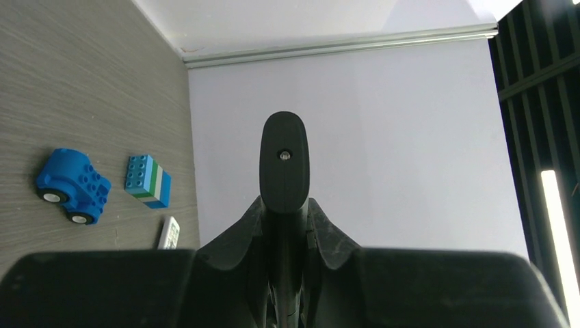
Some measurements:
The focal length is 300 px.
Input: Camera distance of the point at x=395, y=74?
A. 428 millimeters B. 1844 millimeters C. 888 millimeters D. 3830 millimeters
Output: C
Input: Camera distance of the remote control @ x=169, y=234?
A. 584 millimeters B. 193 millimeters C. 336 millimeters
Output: A
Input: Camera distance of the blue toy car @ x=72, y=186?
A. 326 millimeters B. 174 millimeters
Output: A
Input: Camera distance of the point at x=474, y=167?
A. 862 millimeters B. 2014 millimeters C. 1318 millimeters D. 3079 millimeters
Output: A
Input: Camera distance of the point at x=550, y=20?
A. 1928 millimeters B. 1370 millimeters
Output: A
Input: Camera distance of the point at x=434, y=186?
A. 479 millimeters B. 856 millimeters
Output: B
